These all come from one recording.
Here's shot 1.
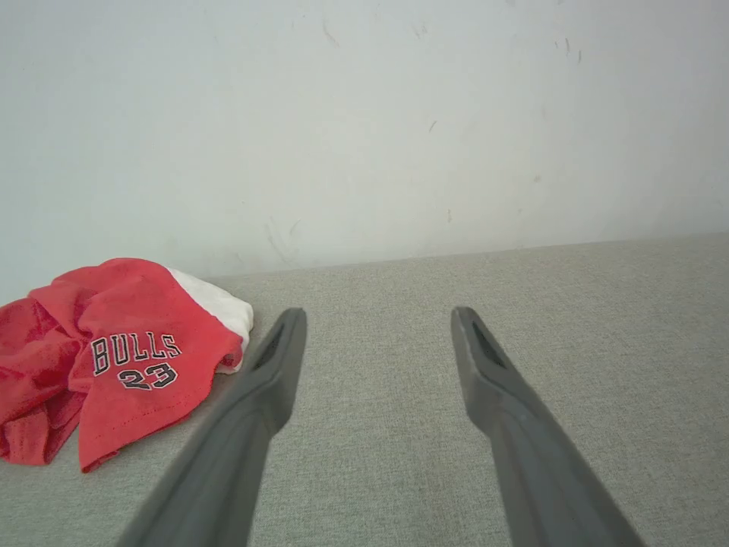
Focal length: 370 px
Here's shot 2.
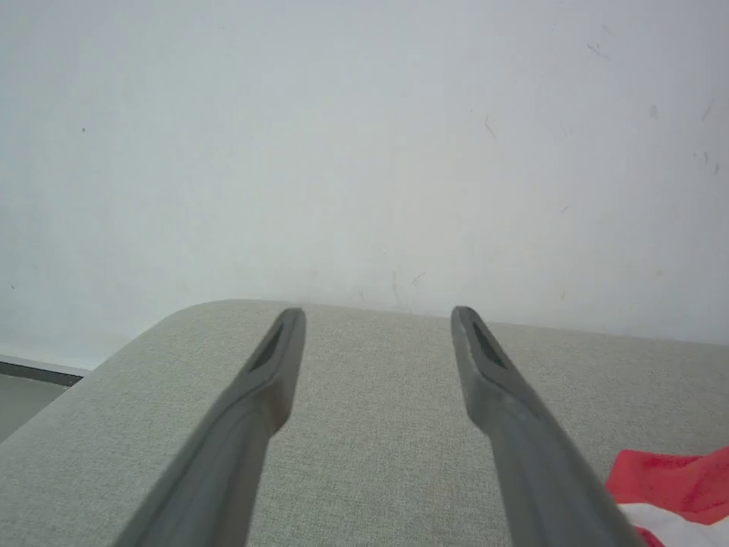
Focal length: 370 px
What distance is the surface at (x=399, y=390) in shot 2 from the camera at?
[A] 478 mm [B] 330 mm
B
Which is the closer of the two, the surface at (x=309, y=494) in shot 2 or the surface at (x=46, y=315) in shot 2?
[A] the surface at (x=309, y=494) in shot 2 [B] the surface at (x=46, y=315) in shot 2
A
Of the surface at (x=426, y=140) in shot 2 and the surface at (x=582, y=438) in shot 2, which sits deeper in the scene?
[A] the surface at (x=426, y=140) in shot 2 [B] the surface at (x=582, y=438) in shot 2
A
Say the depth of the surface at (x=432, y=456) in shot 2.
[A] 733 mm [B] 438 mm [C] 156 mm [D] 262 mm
D
